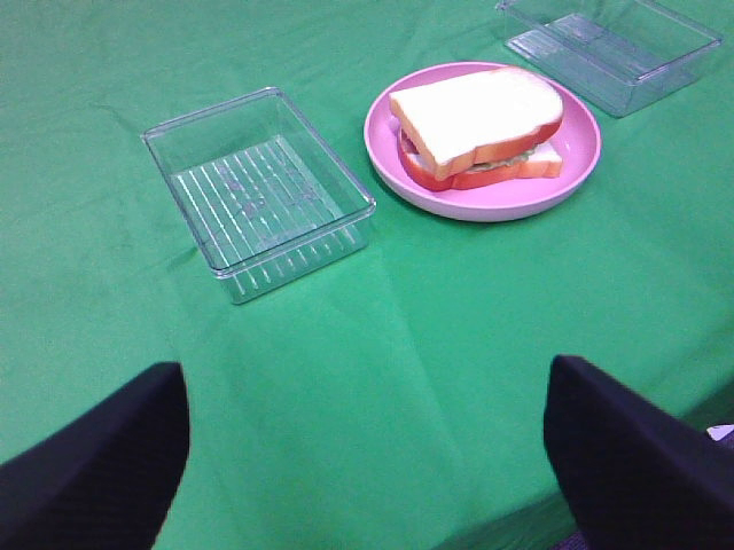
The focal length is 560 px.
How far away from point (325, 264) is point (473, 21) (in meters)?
0.418

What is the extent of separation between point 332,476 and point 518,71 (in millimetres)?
395

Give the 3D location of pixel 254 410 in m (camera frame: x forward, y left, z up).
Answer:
(0.379, 0.074, -0.107)

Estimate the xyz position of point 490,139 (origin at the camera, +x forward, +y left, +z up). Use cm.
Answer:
(47.2, -10.5, 9.2)

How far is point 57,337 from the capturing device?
16.61 inches

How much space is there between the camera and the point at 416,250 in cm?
46.5

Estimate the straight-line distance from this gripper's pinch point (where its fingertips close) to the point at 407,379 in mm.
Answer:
277

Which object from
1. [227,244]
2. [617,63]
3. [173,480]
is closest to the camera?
[173,480]

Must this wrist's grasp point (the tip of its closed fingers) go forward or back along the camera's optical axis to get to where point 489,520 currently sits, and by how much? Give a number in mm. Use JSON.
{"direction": "forward", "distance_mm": 212}

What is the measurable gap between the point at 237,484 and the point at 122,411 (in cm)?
28.3

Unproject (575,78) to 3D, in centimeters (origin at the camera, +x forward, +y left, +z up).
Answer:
(59.4, -21.9, 17.9)

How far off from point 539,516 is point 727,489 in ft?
1.022

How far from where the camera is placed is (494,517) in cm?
33.4

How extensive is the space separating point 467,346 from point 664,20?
0.458m

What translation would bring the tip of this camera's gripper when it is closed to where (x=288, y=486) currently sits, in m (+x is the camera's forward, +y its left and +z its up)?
(0.226, 0.046, -0.112)

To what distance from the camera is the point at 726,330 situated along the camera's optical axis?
0.409 meters

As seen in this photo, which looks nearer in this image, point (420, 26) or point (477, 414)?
point (477, 414)

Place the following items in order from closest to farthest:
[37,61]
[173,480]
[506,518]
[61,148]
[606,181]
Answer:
[173,480]
[506,518]
[606,181]
[61,148]
[37,61]

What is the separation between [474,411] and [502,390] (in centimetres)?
2.6

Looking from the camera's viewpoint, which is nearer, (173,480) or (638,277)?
(173,480)

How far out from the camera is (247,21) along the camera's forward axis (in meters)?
0.721

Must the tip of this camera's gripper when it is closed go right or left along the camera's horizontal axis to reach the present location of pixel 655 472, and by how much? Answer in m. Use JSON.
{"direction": "right", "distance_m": 0.042}

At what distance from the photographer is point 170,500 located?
0.112 metres

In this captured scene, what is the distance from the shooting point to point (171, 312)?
1.421 feet

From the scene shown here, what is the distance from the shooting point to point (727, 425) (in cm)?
42.4

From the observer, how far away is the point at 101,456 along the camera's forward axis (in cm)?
8.4

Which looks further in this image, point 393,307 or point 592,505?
point 393,307
